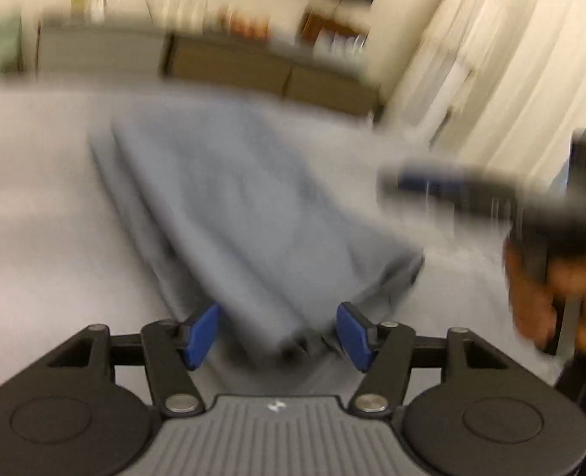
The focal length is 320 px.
1. Camera-to-spot near (10, 210) range (m)? Tell me briefly.
Roughly 0.204 m.
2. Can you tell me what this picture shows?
A black gripper with blue tips is at a piece of grey-blue folded cloth on a pale surface, with a blurry hand or gripper-like shape off to the right.
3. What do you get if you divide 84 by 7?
It's 12
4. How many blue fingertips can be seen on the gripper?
There are two blue fingertips.
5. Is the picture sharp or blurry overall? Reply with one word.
Blurry
6. please estimate depth for pixel (238, 78)
(Unit: m) Tell me briefly.
Around 1.351 m.
